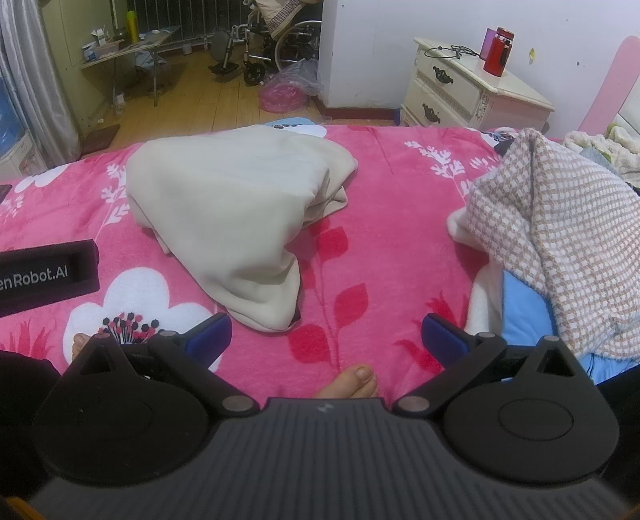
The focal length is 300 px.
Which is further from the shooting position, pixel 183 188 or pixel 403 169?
pixel 403 169

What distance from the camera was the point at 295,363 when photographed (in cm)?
30.8

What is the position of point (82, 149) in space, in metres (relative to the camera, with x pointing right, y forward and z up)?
(-1.459, 1.253, 0.646)

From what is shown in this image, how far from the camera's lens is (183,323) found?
1.030ft

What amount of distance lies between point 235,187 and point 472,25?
5.143ft

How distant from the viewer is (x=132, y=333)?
11.63 inches

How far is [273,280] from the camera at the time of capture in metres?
0.317

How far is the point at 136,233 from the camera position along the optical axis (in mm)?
371

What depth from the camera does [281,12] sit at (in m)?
1.156

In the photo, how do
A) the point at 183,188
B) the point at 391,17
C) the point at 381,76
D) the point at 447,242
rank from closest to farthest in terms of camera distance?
the point at 183,188
the point at 447,242
the point at 391,17
the point at 381,76

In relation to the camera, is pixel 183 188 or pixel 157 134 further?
pixel 157 134

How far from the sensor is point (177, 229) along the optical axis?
309 millimetres

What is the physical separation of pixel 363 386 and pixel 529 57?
139.0cm

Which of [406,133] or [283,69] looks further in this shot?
[283,69]

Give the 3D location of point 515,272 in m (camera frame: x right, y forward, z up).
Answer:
(0.200, 0.268, -0.016)

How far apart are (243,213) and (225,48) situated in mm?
1867

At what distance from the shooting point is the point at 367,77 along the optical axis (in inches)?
51.24

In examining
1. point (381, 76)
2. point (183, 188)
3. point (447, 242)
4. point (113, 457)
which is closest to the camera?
point (113, 457)

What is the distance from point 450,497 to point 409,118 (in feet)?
4.858

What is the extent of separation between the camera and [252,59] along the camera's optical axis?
160.1cm

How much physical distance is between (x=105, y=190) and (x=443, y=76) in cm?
113.6

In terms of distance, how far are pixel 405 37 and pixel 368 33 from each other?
186 mm

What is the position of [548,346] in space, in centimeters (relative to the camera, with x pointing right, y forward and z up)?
(7.3, 7.4, -2.9)
